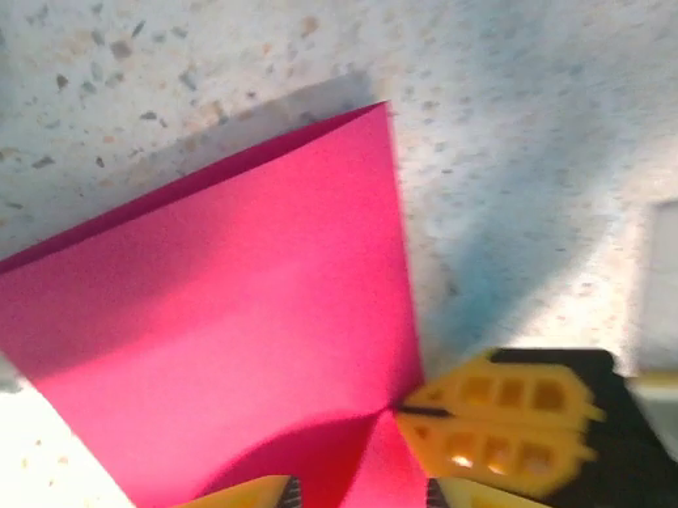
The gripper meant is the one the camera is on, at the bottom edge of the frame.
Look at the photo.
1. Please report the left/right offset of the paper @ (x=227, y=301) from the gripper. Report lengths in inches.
Left: 1.3 inches
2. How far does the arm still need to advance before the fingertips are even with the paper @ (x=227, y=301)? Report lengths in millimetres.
Roughly 40 millimetres
